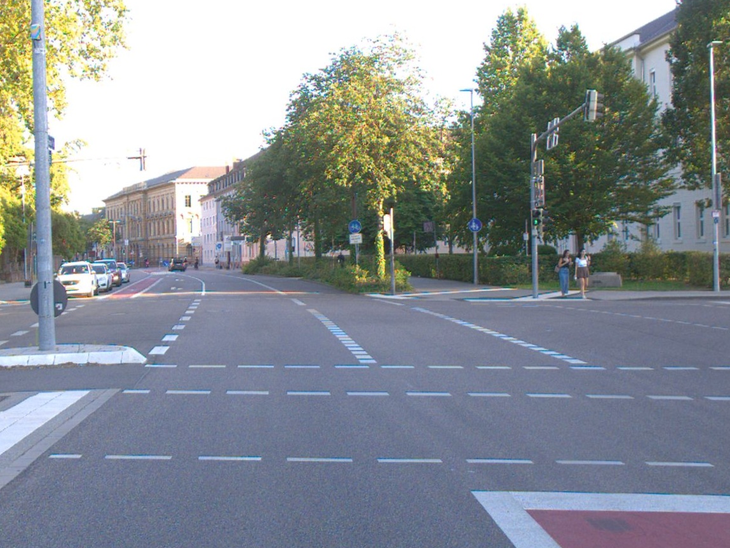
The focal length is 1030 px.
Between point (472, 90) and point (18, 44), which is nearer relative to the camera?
point (18, 44)

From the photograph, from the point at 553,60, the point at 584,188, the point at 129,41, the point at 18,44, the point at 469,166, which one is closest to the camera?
the point at 18,44

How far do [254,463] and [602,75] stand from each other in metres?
41.5

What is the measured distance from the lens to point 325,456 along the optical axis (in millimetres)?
8128

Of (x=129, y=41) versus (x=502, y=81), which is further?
(x=502, y=81)

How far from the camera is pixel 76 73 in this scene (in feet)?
129

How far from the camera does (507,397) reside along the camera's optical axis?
1178 centimetres

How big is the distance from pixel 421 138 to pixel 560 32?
36.6ft

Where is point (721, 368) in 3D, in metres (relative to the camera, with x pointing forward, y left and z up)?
(15.31, -5.12, -1.29)

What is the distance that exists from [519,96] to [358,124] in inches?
384

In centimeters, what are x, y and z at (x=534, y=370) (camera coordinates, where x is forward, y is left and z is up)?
(1459, -235, -128)

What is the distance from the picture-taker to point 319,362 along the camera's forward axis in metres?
15.6

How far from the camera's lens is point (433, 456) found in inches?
324

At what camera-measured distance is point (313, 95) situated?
1985 inches

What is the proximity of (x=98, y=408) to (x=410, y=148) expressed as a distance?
3453 cm

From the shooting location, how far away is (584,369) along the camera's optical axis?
15.1 meters

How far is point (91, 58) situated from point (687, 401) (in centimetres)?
3344

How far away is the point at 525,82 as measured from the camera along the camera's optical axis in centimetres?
4751

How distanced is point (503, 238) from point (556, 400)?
42.7 m

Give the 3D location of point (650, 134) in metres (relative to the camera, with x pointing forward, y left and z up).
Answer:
(47.89, -12.99, 6.07)

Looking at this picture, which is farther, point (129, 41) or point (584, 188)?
point (584, 188)

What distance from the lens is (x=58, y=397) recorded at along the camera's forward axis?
11.2m

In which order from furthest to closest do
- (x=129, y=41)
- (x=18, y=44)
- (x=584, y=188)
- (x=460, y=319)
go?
(x=584, y=188), (x=129, y=41), (x=18, y=44), (x=460, y=319)
